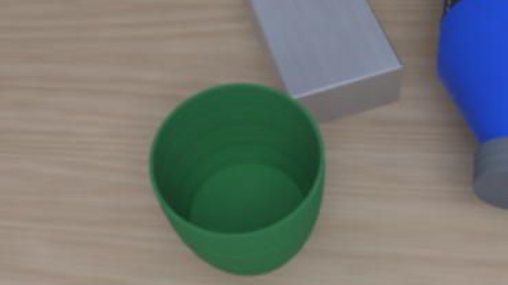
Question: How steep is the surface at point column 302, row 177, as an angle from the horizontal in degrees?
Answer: 76°

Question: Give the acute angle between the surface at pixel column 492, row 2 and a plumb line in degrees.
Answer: 61°

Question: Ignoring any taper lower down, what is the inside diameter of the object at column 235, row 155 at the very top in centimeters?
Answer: 5.8 centimeters

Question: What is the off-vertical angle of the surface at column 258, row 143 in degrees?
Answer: 11°

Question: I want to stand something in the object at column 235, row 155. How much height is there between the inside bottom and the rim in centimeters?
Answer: 4.8 centimeters

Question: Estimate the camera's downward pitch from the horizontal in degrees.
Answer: 59°

